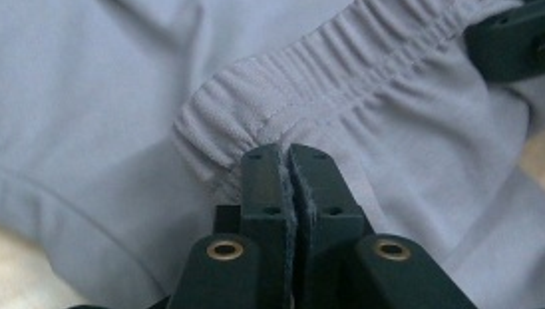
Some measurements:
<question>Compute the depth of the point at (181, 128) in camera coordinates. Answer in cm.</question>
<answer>13.6 centimeters</answer>
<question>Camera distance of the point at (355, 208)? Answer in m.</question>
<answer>0.083 meters</answer>
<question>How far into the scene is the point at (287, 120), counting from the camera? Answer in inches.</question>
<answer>5.4 inches</answer>
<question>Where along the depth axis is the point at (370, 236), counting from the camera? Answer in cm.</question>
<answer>7.8 centimeters</answer>
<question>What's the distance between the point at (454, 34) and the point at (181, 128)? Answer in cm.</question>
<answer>10.1 centimeters</answer>
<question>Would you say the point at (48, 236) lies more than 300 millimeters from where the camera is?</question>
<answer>nope</answer>
